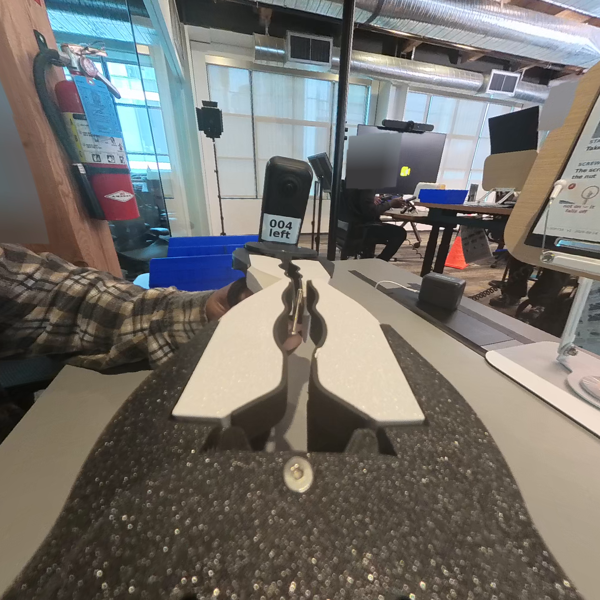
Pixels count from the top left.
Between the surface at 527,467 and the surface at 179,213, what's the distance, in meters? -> About 4.843 m.
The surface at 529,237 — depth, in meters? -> About 0.332 m.
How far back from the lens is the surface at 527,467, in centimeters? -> About 22.9 cm.
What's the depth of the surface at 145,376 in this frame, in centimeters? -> About 32.4 cm.
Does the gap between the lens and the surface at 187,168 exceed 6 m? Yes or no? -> No.
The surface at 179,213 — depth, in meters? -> About 4.220 m.
